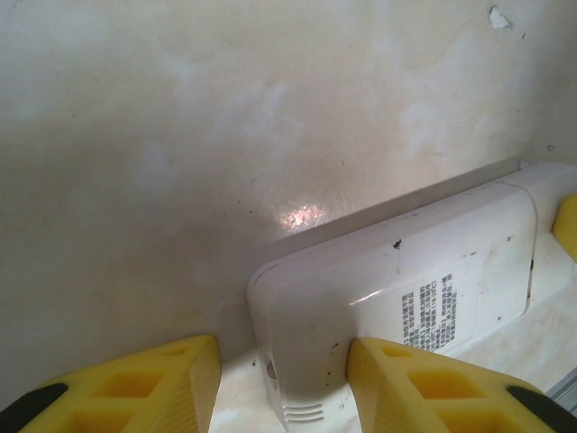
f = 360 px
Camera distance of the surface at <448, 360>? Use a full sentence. The surface at <448, 360> is at a depth of 7.4 cm.
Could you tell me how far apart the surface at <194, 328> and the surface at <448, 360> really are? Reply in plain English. Straight-line distance, the surface at <194, 328> to the surface at <448, 360>: 5.9 cm.
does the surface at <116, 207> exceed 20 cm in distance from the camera Nope
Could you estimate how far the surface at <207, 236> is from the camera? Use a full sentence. From the lens, the surface at <207, 236> is about 8.3 cm away.
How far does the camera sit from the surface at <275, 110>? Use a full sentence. The range from the camera to the surface at <275, 110> is 8.2 cm.
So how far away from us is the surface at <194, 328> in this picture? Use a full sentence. In camera coordinates, the surface at <194, 328> has a depth of 8.8 cm.
